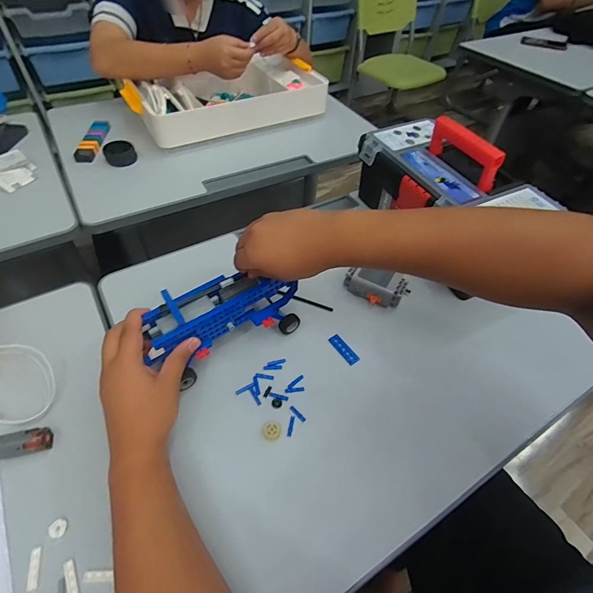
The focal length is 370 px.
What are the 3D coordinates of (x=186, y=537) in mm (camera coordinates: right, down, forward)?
(-95, 207, 315)

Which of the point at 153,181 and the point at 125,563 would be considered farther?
the point at 153,181

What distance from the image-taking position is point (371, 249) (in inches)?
12.93

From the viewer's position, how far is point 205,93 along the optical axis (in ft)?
3.040

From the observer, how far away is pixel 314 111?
3.004 feet

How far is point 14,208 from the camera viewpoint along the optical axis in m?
0.668

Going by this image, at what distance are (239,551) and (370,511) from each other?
13.8 centimetres

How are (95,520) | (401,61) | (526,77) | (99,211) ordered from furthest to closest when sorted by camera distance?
(401,61)
(526,77)
(99,211)
(95,520)

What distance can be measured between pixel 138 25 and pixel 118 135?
0.956 feet

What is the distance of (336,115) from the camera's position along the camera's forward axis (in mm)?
944

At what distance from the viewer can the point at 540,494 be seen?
0.968 meters

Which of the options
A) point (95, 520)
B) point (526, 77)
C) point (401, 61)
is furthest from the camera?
point (401, 61)

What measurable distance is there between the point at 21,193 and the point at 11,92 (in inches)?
52.78

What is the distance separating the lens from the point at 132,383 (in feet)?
1.167

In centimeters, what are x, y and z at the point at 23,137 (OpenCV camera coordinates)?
(-58.7, -34.3, 78.7)

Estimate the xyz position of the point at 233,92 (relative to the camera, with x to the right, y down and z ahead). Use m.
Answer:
(-0.165, -0.535, 0.961)

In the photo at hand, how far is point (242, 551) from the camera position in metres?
0.345

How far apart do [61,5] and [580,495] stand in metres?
2.463

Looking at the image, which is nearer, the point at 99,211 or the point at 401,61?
the point at 99,211

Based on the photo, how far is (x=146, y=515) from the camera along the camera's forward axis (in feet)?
1.005

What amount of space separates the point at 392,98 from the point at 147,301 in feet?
7.880

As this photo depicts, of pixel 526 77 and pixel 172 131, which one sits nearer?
pixel 172 131

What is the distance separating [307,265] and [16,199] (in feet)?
2.071
